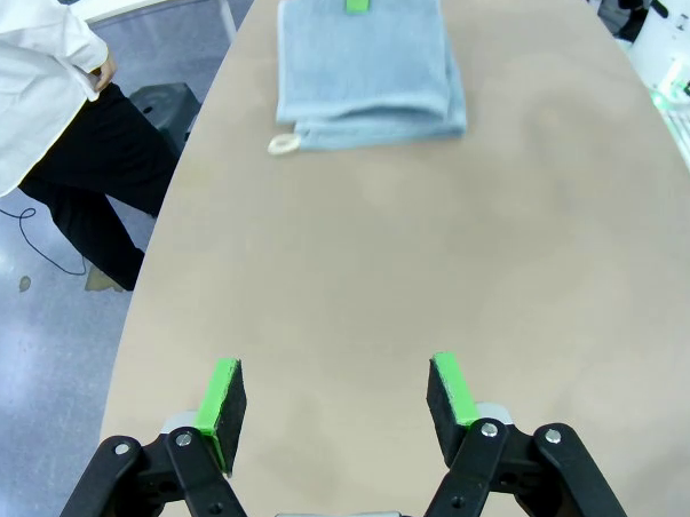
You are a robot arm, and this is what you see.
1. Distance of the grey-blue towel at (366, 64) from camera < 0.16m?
no
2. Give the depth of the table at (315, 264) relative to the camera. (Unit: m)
0.346m
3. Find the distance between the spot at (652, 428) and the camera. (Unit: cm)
24.7cm
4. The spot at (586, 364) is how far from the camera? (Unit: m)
0.282m
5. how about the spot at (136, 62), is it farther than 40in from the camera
yes
